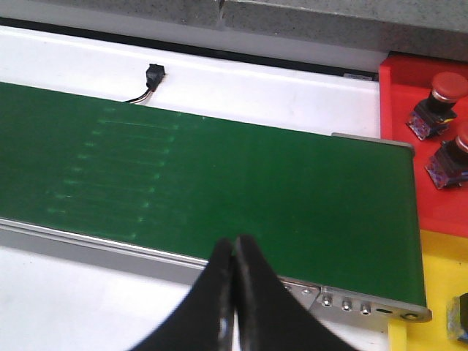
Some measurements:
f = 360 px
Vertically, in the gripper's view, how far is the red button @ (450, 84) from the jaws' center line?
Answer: up 1.9 cm
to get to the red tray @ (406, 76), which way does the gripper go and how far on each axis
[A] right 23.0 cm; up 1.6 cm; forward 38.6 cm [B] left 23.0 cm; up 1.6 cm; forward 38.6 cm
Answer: A
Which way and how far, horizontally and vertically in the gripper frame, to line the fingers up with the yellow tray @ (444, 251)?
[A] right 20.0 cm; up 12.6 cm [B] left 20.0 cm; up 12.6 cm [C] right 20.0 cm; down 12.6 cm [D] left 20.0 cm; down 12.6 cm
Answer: C
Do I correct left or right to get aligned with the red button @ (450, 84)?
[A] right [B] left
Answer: A
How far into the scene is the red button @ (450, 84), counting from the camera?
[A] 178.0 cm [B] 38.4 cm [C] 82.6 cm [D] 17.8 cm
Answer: B
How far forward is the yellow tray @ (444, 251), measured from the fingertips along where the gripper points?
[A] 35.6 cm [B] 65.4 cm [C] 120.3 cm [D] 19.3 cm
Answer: D
